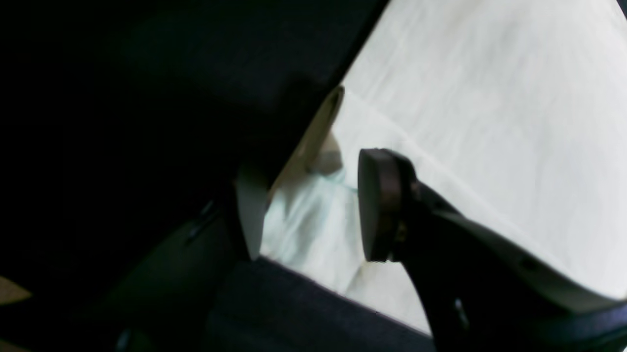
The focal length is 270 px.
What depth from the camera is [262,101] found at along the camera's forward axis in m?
0.13

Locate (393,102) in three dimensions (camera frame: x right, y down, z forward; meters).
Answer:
(0.043, -0.044, 0.155)

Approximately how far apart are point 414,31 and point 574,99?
0.15 m

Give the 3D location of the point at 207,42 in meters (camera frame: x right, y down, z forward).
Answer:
(-0.052, -0.064, 0.125)

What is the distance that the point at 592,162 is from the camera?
0.21 meters

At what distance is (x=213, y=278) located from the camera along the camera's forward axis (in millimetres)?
87

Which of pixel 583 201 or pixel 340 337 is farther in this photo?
pixel 583 201

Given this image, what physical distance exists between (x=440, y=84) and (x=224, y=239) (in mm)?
154

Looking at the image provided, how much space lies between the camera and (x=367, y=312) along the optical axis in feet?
0.50

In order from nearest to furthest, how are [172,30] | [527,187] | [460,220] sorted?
[460,220], [172,30], [527,187]

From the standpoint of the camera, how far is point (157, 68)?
0.391ft

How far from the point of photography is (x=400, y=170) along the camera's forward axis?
87 mm

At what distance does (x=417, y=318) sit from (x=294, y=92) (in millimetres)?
150

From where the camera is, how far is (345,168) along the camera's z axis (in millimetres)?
146

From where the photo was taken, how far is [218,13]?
0.13m

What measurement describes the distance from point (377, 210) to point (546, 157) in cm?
18.8

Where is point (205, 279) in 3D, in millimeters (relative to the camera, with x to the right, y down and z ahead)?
(-35, 31, 82)

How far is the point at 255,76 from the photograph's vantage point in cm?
13.2

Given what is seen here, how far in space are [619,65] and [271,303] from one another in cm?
34.3

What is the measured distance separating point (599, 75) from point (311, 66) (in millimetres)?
250

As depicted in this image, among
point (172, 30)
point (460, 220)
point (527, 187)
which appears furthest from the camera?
point (527, 187)

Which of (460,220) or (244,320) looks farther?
(244,320)

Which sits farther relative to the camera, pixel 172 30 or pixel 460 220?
pixel 172 30
